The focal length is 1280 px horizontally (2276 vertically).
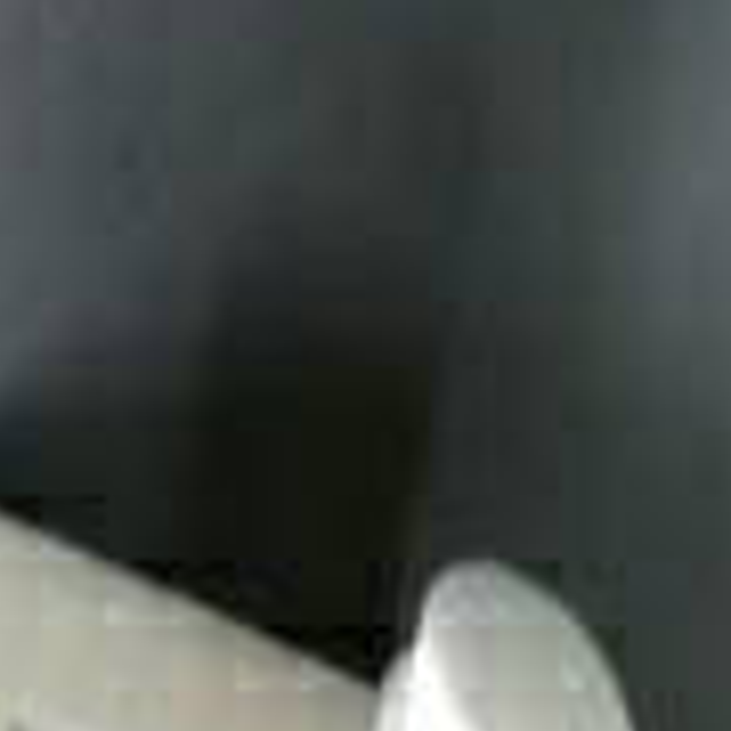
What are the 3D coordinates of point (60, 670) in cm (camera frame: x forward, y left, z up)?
(13.4, 3.1, -1.7)

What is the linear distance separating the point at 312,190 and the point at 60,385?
2.9 centimetres

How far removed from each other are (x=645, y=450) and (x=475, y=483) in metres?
0.019

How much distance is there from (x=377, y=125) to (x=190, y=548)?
0.115ft

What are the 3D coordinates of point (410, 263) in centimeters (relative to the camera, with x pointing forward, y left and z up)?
(13.4, -0.5, 0.6)

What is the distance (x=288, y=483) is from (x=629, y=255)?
1.55 inches

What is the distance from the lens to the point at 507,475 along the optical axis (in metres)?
0.141

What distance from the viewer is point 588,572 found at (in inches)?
5.68

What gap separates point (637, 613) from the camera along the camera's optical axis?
0.146 metres

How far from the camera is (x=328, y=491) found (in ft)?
0.463

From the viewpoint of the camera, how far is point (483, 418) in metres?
0.139

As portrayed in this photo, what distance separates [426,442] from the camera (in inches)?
5.50

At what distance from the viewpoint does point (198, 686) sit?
140 millimetres

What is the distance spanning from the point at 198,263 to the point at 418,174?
0.076ft

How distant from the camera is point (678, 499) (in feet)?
0.465

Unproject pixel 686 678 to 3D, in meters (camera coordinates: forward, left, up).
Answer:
(0.148, -0.037, -0.021)

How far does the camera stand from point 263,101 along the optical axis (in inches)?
5.08
